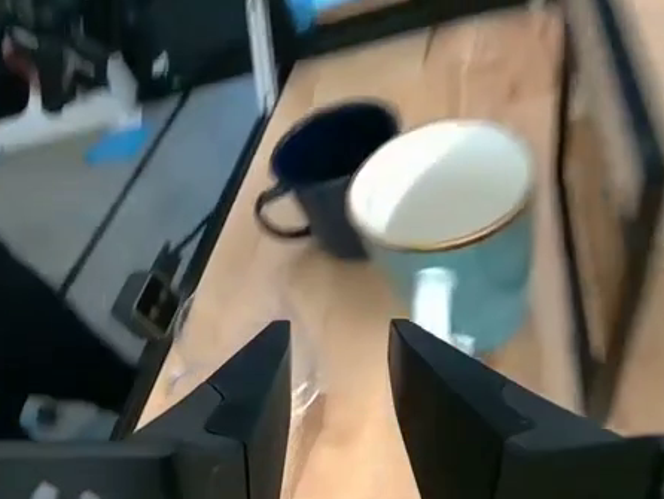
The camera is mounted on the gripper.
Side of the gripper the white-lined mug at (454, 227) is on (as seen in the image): right
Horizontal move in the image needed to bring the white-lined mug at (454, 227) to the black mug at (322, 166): left.
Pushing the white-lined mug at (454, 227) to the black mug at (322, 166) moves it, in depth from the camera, farther
